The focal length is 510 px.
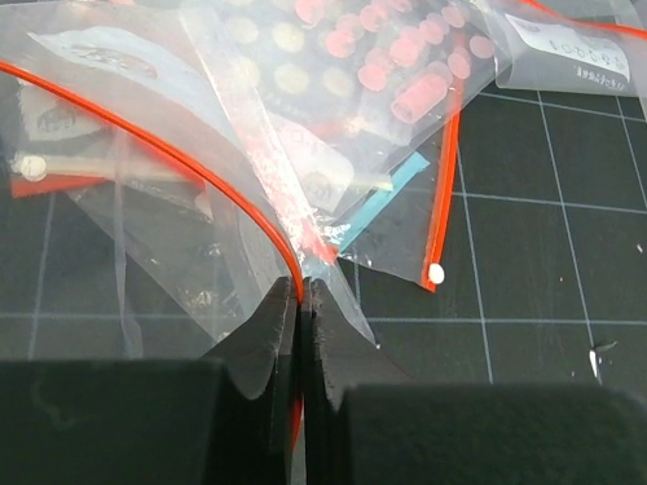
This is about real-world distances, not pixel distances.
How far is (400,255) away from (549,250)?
14.7 centimetres

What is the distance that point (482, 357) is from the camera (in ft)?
1.280

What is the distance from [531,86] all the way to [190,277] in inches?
14.33

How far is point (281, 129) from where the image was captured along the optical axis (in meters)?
0.386

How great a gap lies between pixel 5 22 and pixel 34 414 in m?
0.410

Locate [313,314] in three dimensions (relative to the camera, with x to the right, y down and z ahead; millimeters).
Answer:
(-2, 16, 113)

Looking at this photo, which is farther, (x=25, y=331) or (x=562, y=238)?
(x=562, y=238)

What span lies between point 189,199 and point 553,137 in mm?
351

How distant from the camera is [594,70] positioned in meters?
0.497

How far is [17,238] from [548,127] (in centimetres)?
46.1

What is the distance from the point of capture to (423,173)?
420 mm

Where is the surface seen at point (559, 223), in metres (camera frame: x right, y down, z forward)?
(0.211, -0.018, 0.458)

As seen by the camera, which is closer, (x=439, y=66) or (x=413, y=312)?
(x=413, y=312)

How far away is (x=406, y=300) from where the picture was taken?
385mm

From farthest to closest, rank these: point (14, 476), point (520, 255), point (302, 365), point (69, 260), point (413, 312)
point (520, 255)
point (413, 312)
point (69, 260)
point (302, 365)
point (14, 476)

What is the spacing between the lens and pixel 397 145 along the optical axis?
418mm

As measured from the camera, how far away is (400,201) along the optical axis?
1.331 ft

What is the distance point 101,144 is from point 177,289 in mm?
113

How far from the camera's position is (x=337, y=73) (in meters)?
0.422

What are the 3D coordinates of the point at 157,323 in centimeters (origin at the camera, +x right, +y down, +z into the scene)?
(-10.7, 5.2, 32.3)

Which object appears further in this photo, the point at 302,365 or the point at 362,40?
the point at 362,40

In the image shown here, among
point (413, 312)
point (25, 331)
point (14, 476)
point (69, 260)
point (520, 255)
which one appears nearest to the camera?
point (14, 476)

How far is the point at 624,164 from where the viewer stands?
50.9 cm
